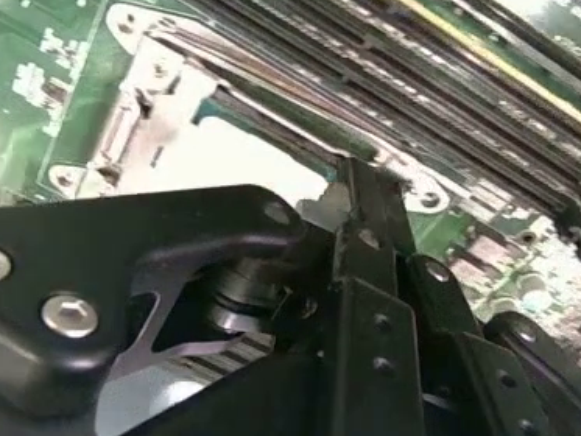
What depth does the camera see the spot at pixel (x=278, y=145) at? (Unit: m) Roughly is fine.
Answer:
0.17
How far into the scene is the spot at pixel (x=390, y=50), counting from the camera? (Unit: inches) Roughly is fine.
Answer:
6
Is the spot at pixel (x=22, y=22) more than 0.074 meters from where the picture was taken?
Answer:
Yes
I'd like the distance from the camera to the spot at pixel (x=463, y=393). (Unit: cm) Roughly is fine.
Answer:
9
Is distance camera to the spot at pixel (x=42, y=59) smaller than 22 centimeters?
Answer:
Yes
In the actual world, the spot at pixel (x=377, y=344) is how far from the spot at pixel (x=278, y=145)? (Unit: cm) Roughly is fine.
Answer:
9
